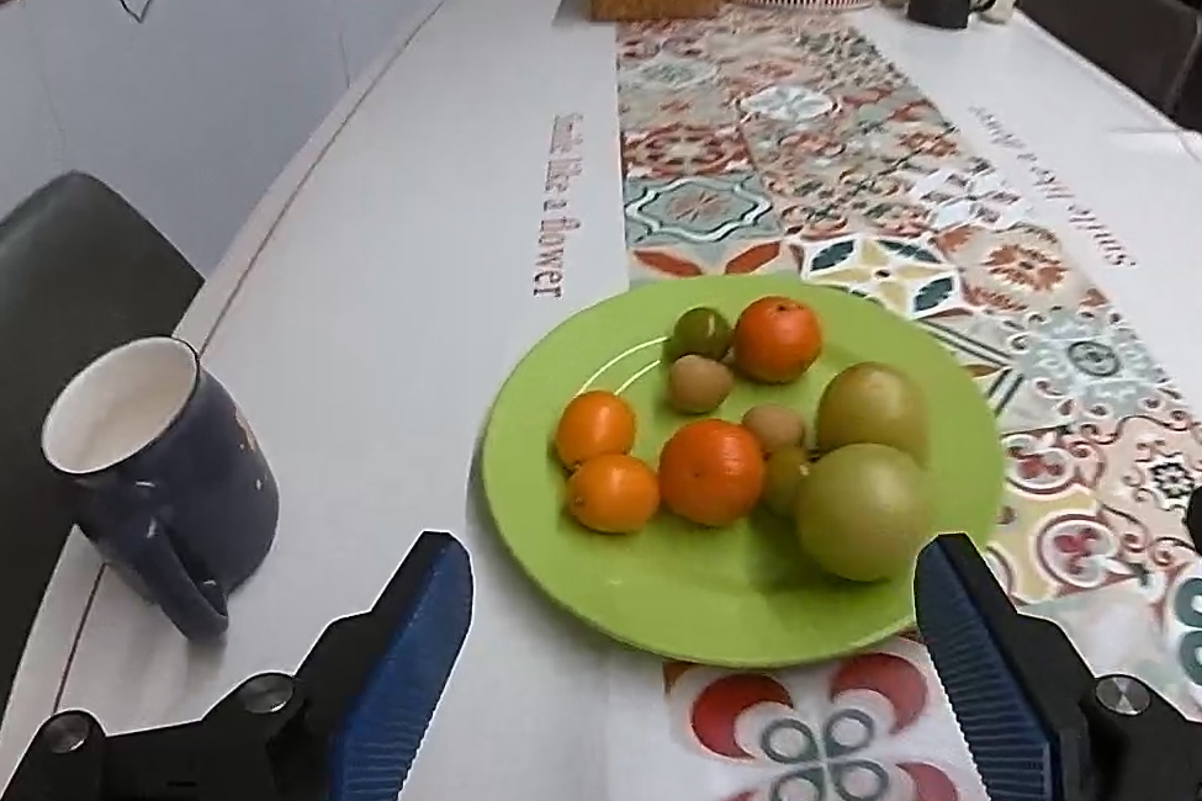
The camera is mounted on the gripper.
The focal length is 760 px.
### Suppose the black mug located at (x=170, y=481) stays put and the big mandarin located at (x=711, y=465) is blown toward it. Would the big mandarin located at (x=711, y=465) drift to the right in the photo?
no

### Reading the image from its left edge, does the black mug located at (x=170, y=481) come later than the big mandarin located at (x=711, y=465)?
no

